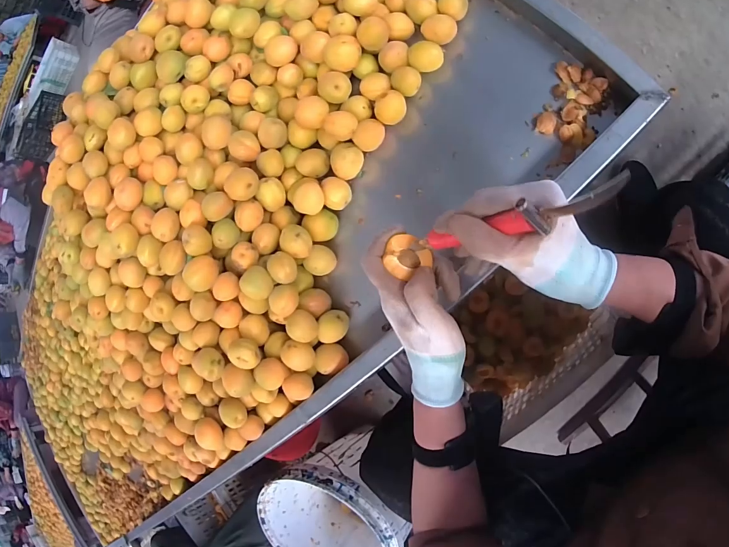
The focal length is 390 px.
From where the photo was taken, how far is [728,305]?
208mm

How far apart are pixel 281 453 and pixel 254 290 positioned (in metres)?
0.68

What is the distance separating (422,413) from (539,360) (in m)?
0.41

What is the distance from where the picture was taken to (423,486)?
1.137 ft

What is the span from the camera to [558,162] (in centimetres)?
38.5

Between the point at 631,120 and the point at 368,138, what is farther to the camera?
the point at 368,138

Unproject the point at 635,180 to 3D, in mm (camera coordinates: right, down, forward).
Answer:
(558, -186, 644)

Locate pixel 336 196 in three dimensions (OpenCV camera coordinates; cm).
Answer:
(-3.7, -9.6, 48.5)

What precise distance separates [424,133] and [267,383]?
380 millimetres

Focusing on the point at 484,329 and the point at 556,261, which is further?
the point at 484,329

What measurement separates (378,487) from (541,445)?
0.53m

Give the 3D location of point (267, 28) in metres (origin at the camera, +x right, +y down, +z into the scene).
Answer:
(-0.151, -0.346, 0.466)

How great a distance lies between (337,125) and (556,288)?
0.32m

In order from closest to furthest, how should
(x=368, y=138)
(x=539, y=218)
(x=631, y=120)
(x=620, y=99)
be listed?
(x=539, y=218) < (x=631, y=120) < (x=620, y=99) < (x=368, y=138)

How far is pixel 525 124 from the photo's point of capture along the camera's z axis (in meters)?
0.40

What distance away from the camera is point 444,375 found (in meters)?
0.32

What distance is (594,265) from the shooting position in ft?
0.83

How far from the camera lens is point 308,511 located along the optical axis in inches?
31.59

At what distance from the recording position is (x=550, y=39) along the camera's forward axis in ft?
1.23

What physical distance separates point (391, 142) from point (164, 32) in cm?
38.8

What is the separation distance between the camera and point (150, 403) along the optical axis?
1.963ft

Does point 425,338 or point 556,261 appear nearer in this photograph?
point 556,261

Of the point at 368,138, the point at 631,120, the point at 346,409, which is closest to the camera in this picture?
the point at 631,120
